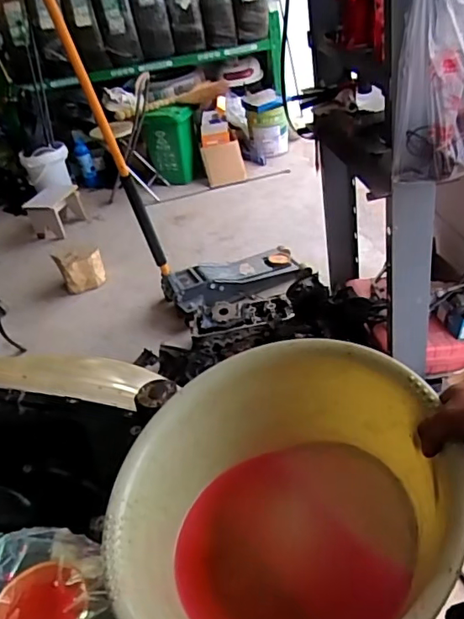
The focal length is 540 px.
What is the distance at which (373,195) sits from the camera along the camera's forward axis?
4.652 ft

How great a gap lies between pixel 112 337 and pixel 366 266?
1193mm

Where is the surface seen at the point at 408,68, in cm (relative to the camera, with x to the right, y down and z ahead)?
(38.7, -52.3, 117.8)

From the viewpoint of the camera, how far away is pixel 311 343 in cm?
62.0

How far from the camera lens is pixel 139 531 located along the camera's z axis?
0.57m

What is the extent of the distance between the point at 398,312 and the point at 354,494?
103.1 cm

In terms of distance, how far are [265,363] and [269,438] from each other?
0.368 ft

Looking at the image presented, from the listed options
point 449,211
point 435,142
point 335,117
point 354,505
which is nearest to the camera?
point 354,505

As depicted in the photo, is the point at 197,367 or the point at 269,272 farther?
the point at 269,272

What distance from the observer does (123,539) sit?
0.55 metres

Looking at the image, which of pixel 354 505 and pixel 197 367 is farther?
pixel 197 367

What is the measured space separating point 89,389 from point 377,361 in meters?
0.47

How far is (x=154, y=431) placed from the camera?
627 mm

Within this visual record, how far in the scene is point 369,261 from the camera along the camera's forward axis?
2.47 meters

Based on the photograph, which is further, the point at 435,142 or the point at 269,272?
the point at 269,272

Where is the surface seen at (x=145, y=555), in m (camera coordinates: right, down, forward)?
(-0.091, 0.261, 0.559)

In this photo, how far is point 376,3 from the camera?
4.430 ft

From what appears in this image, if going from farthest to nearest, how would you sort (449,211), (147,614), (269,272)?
1. (269,272)
2. (449,211)
3. (147,614)

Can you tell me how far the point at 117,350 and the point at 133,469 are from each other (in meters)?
1.79

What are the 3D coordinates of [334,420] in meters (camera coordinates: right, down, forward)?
(0.131, 0.143, 0.667)

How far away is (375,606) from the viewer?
0.52 meters

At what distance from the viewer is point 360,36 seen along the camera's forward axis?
1.43 m

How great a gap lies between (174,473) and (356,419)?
230 mm
